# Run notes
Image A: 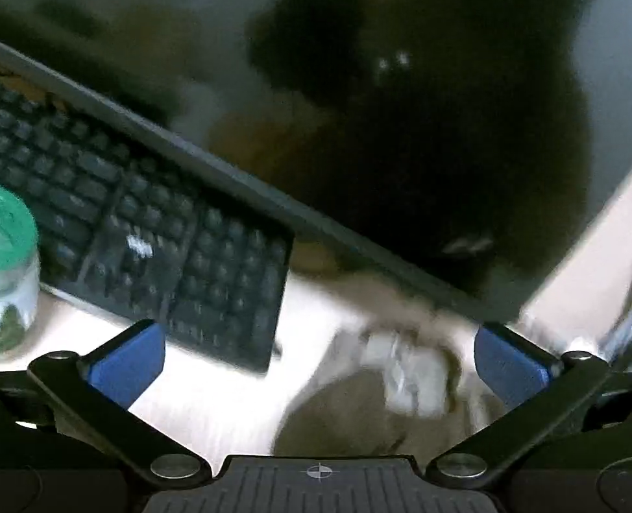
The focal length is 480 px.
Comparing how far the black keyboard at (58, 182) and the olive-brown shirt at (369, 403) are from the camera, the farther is the olive-brown shirt.
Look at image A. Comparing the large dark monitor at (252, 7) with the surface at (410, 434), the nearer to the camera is the large dark monitor at (252, 7).
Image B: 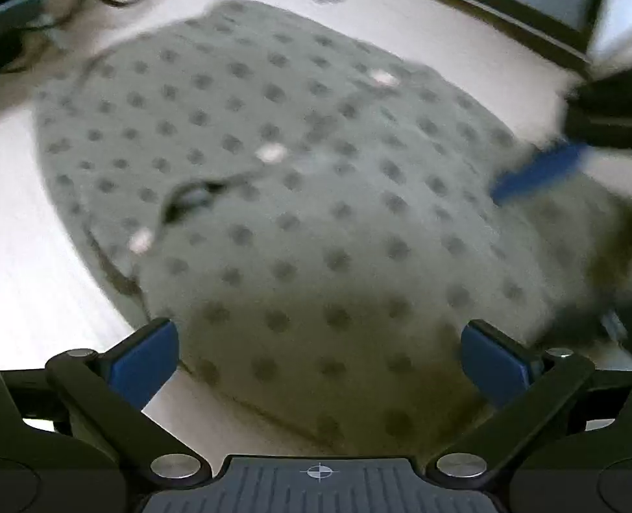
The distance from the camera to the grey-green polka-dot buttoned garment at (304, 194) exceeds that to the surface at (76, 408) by 15 cm.
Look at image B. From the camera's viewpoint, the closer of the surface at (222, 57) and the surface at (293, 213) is the surface at (293, 213).
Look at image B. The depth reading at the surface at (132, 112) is 28 cm.
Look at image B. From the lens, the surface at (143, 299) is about 22 cm away.
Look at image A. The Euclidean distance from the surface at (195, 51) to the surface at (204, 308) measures 17 cm.
